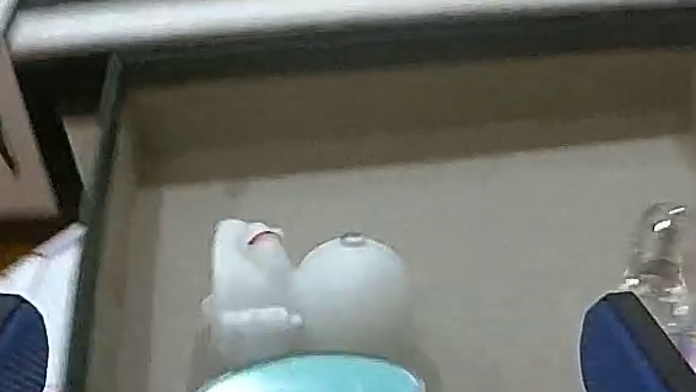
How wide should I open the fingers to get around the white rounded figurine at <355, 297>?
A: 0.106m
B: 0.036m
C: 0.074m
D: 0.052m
B
